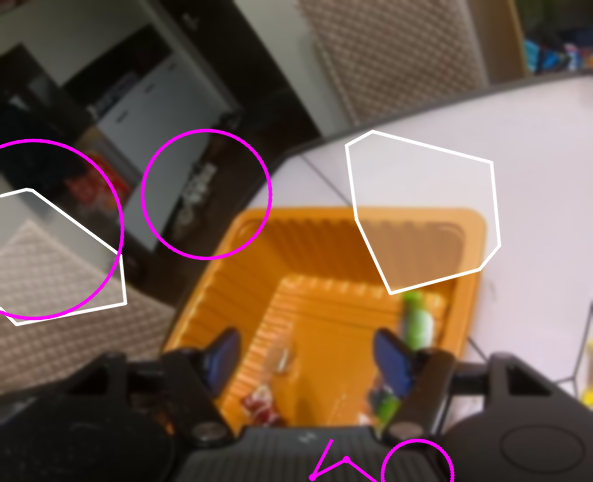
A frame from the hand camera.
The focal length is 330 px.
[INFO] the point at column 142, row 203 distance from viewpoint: 199 cm
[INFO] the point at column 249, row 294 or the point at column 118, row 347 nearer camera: The point at column 249, row 294
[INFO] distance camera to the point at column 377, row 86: 92 cm
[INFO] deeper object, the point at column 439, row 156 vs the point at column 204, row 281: The point at column 439, row 156
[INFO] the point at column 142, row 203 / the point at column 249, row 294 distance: 197 cm
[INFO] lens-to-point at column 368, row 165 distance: 37 cm
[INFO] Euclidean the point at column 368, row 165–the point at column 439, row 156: 8 cm
